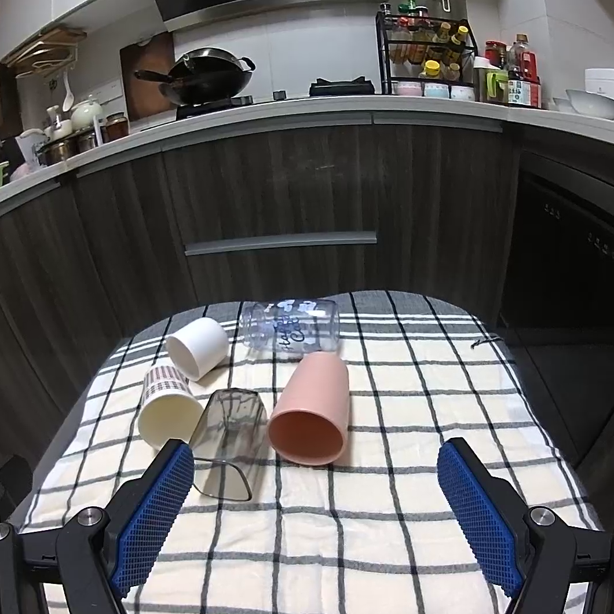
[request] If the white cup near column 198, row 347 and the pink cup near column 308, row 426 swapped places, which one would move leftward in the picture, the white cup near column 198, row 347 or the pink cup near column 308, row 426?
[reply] the pink cup
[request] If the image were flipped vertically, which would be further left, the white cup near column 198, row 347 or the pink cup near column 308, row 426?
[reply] the white cup
